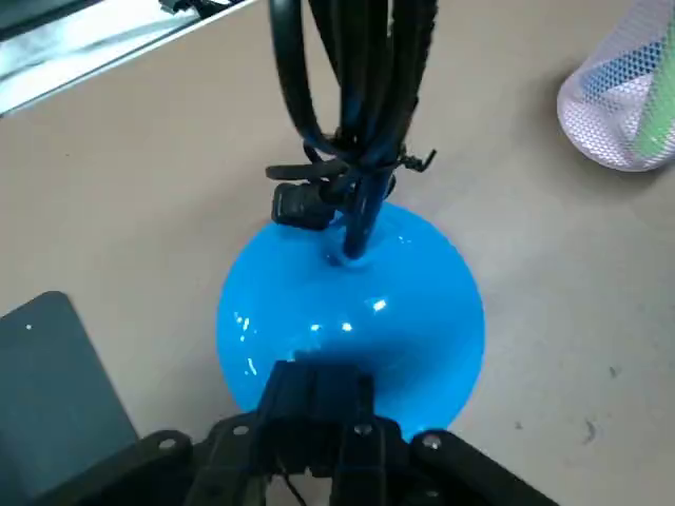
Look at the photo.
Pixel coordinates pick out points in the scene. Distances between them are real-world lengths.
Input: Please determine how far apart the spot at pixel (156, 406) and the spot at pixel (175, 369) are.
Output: Around 1.9 cm
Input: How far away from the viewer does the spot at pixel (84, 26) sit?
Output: Around 27.7 cm
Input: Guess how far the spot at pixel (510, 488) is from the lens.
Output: Around 8.2 cm
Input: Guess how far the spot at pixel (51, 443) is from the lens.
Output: Around 19.7 cm
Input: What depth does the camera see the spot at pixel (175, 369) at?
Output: Around 20.9 cm
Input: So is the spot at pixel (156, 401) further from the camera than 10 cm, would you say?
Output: Yes
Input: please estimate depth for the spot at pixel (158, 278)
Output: Around 22.2 cm
